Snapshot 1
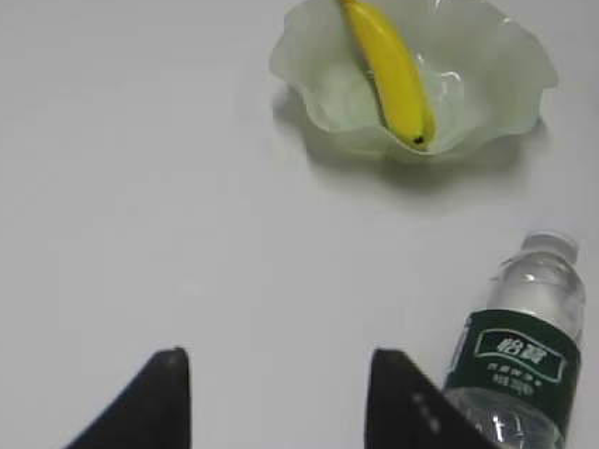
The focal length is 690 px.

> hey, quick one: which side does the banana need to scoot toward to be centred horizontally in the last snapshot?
left
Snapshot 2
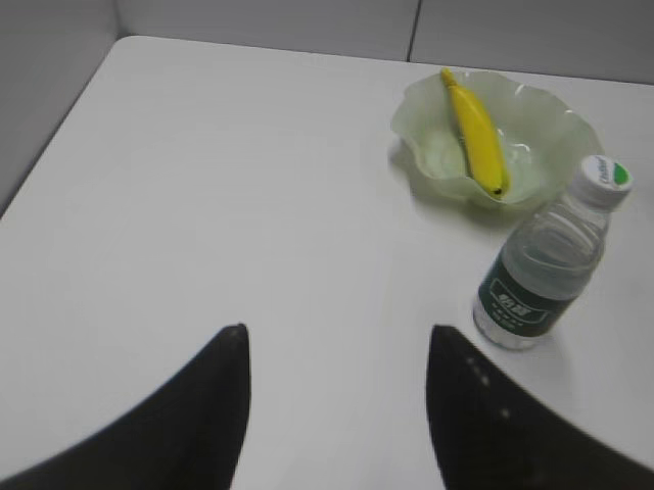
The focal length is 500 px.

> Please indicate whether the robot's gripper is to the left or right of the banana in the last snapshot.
left
